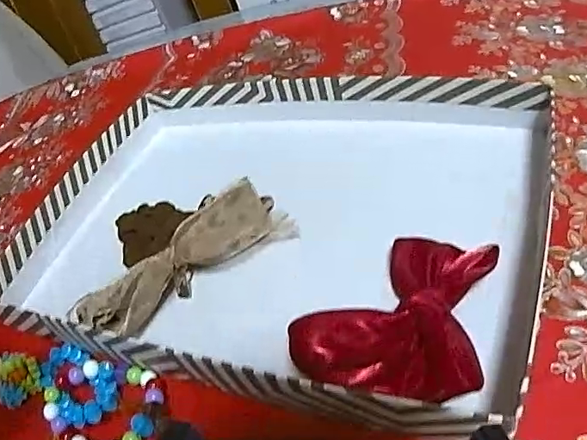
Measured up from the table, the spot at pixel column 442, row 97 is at one inch.
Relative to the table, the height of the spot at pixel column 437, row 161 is zero inches.
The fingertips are three inches off the table.
